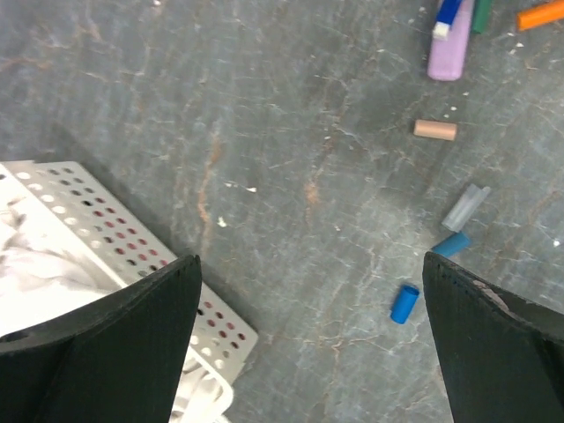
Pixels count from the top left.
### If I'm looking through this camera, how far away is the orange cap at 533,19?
0.259 m.

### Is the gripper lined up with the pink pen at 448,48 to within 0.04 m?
No.

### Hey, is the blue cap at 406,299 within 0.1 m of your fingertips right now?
No.

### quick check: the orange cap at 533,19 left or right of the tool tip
Right.

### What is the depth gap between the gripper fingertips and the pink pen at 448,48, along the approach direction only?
0.179 m.

